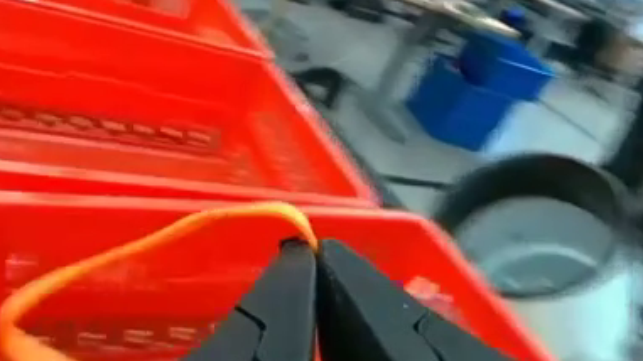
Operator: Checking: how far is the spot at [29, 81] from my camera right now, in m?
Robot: 0.234 meters
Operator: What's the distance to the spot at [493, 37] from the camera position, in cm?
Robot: 353.8 centimeters
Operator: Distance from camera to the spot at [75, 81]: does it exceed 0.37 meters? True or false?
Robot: False
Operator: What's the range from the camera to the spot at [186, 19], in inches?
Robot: 13.6 inches
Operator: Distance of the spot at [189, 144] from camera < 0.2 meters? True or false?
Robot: False
